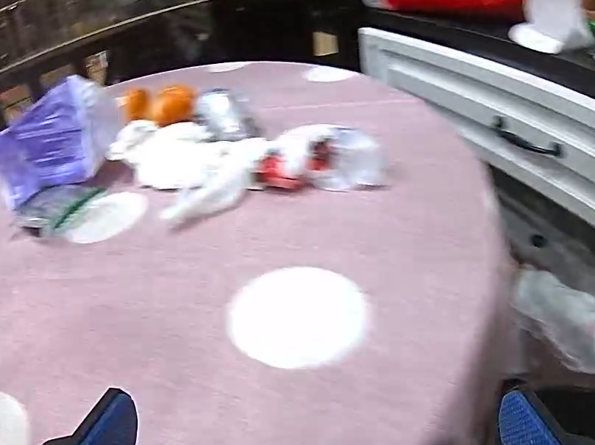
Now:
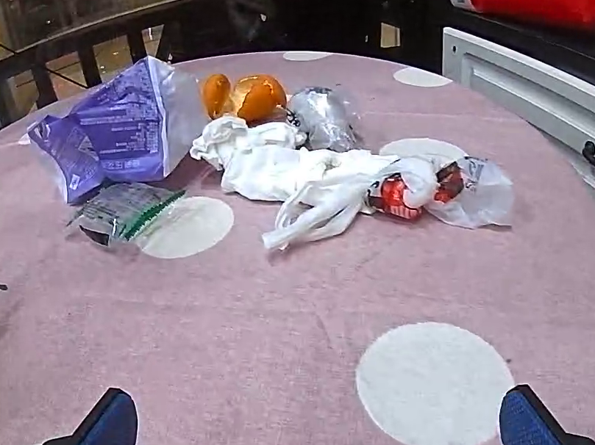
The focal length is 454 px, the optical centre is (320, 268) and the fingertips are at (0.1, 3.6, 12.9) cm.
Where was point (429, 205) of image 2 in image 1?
[307, 175]
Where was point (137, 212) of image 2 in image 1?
[66, 207]
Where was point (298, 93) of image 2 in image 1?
[202, 96]
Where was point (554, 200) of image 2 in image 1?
[436, 163]
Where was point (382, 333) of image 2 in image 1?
[256, 279]
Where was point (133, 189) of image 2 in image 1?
[64, 190]
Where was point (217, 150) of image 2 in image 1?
[131, 151]
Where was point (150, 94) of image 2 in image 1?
[74, 108]
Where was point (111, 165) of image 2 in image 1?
[44, 172]
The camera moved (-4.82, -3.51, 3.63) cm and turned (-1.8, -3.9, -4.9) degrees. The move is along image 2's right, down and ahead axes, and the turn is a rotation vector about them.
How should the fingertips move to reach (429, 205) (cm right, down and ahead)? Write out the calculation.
Match in image 1: (307, 175)
Lens distortion: small
Without the rotation = (307, 175) rotated by (1.8, 3.9, 4.9) degrees = (347, 160)
Shift in x = 347 - 429 = -82 px
Pixels from centre = 347 - 320 = 27 px
Depth = (focal length * move right - pixels from centre * move ahead) / shift = (454 * (-4.82) - 27 * 3.63) / (-82) = (-2188.28 - 98.01) / (-82) = -2286.29 / (-82) = 27.9 cm
Right of the camera ~ 6.9 cm
Down from the camera ~ -4.0 cm
Offset = (right, down, depth) - fingertips = (6.9, -4.0, 27.9) - (0.1, 3.6, 12.9) = (6.8, -7.6, 15.0) cm
If I closed now, would that point be between the fingertips? no
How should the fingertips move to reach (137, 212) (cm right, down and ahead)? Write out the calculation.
Match in image 1: (66, 207)
Lens distortion: too large to triangulate
Depth ~ 27.9 cm
Right of the camera ~ -12.1 cm
Down from the camera ~ -3.7 cm
Offset = (right, down, depth) - fingertips = (-12.1, -3.7, 27.9) - (0.1, 3.6, 12.9) = (-12.2, -7.3, 15.0) cm
If I closed now, would that point be between the fingertips? no
